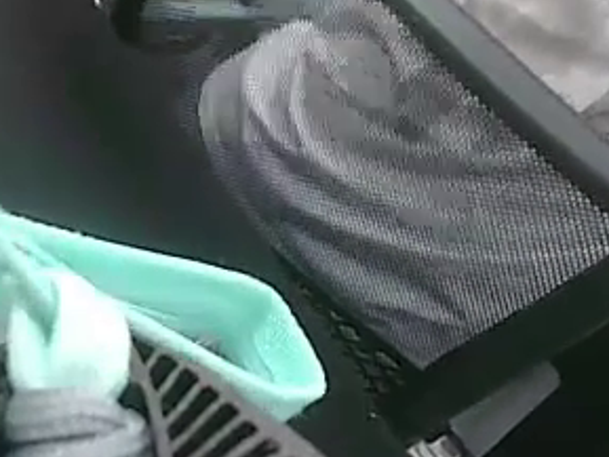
Prompt: how far away is pixel 60,47 from the camera in this shot
Response: 588 millimeters

Prompt: Camera distance of pixel 570,333?
Response: 598 millimeters

Prompt: In this picture, how far from the camera is pixel 207,232?
Response: 566 millimeters

